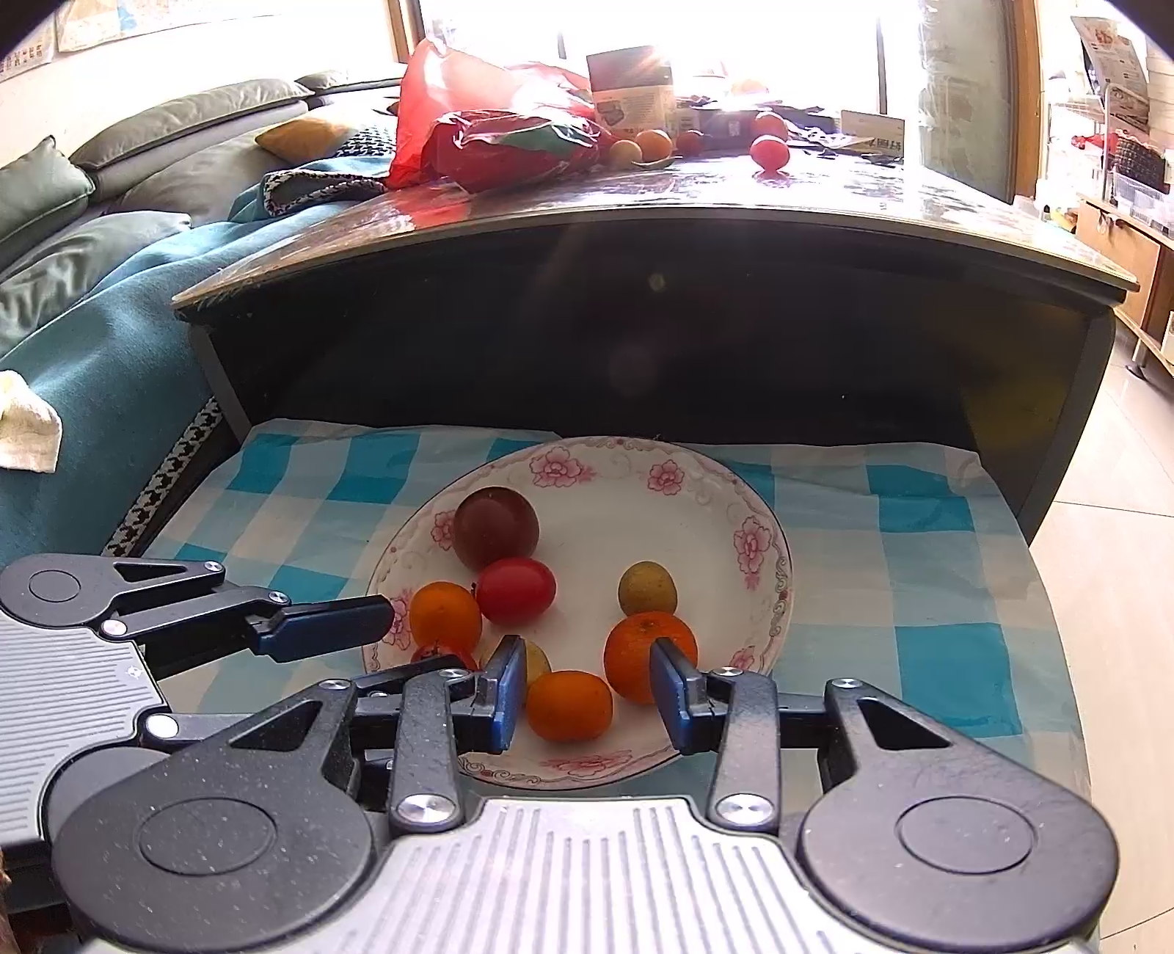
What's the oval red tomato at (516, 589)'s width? 34 mm.
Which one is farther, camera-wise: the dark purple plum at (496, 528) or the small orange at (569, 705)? The dark purple plum.
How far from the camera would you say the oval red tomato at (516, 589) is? 224 mm.
